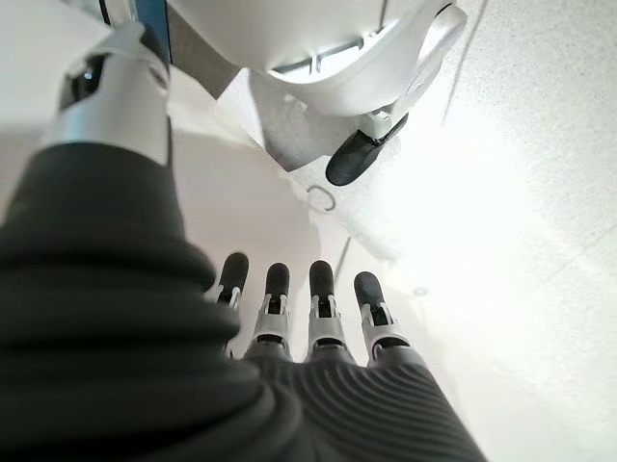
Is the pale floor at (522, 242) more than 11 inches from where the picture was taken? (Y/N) Y.
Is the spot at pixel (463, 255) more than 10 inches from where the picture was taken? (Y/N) Y.
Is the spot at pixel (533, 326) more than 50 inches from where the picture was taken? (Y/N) N.
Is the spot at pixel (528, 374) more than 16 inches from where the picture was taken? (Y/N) Y.
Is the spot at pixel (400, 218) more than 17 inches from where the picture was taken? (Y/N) Y.
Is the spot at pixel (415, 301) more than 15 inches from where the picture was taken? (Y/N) Y.
